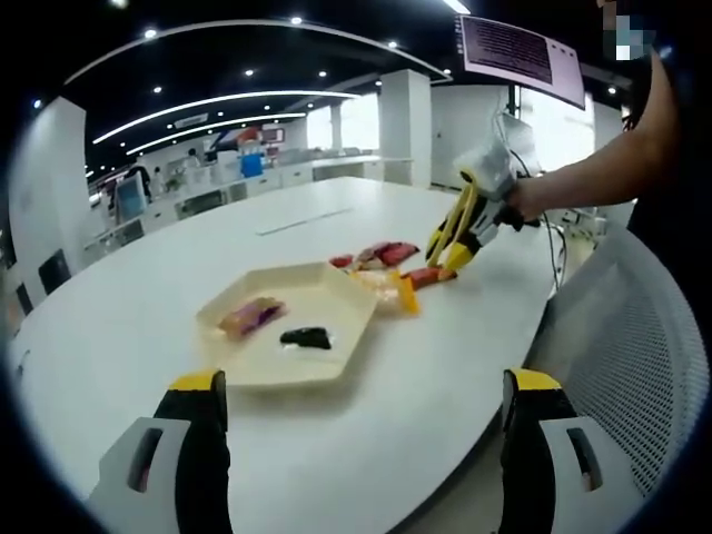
* **pixel [251, 369] range from camera:** 200 millimeters
* **Distance (pixel [510, 362], pixel [251, 369]):** 265 millimeters
* **depth at pixel [307, 366]:** 209 millimeters
* **depth to pixel [383, 284]:** 311 millimeters
